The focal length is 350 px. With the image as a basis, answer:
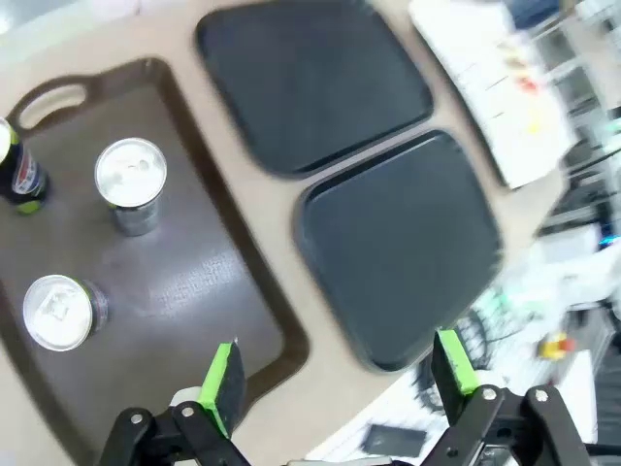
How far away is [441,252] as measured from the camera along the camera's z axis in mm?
491

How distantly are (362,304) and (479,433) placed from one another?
356mm

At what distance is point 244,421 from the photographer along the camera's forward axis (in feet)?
1.118

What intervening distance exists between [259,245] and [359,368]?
0.646 feet

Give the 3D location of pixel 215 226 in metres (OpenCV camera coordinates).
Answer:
(-0.099, -0.012, 0.362)

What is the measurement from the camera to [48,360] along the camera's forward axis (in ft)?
0.866

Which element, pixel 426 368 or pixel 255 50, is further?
pixel 426 368

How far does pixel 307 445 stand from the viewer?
1.198 feet

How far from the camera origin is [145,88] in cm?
34.9

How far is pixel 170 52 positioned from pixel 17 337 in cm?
36.6

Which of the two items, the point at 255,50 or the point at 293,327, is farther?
the point at 255,50

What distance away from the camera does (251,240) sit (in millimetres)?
367

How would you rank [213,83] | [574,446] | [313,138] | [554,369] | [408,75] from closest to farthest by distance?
[574,446] → [213,83] → [313,138] → [408,75] → [554,369]

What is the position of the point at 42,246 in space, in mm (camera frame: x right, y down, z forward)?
(-269, 8, 281)

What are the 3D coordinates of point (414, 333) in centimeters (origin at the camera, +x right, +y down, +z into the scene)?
(14.2, 13.0, 45.2)

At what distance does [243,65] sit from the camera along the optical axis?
1.324ft

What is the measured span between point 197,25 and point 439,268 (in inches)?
18.62

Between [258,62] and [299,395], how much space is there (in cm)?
41.1

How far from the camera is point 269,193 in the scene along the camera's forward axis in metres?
0.395

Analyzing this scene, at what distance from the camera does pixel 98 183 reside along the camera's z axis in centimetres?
21.4

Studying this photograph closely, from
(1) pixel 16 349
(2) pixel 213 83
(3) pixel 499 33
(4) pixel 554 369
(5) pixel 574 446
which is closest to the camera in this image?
(5) pixel 574 446

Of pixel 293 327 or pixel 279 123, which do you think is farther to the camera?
pixel 279 123

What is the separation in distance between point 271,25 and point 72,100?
0.282 metres
